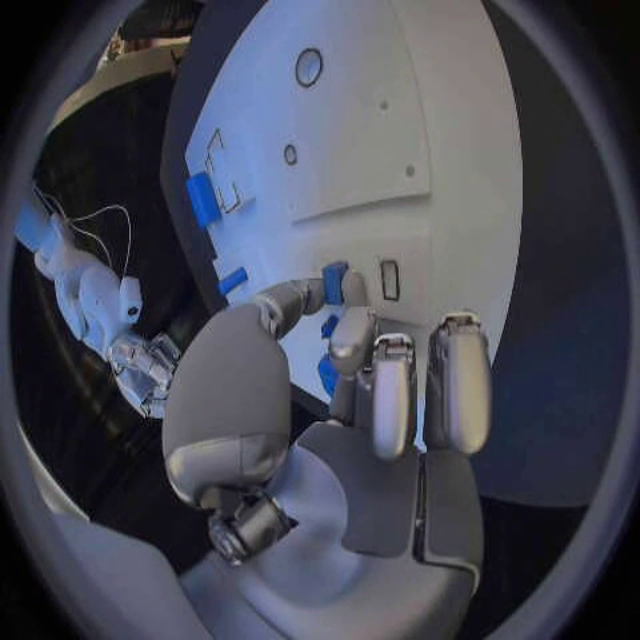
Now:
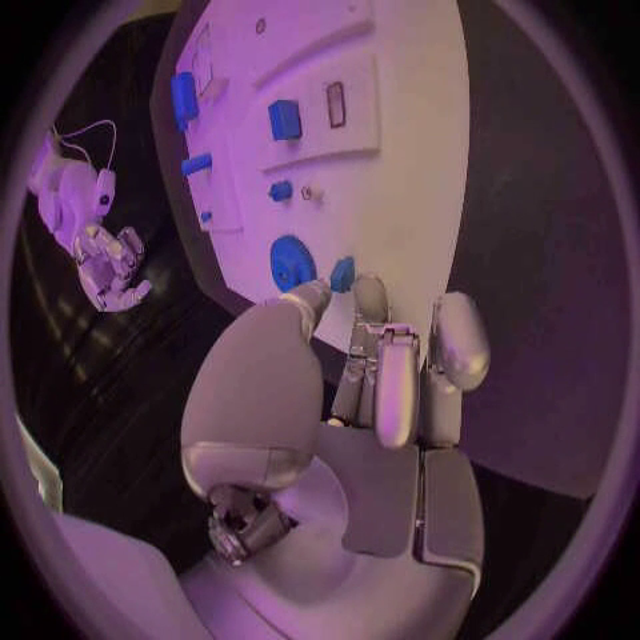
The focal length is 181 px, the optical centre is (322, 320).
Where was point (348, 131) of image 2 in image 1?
[401, 306]
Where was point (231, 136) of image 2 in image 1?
[265, 257]
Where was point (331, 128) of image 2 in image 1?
[383, 299]
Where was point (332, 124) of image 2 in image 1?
[385, 296]
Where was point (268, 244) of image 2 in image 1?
[313, 355]
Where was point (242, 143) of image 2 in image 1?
[279, 269]
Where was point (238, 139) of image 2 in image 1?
[274, 263]
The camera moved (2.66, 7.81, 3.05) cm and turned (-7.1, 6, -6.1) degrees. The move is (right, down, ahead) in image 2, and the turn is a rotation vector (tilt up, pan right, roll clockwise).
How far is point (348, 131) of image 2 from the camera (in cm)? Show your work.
Same point in image 1: (401, 306)
Lens distortion: too large to triangulate
Depth by eye ~ 9.0 cm
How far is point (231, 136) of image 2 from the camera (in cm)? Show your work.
Same point in image 1: (265, 257)
Lens distortion: too large to triangulate
Depth by eye ~ 14.7 cm
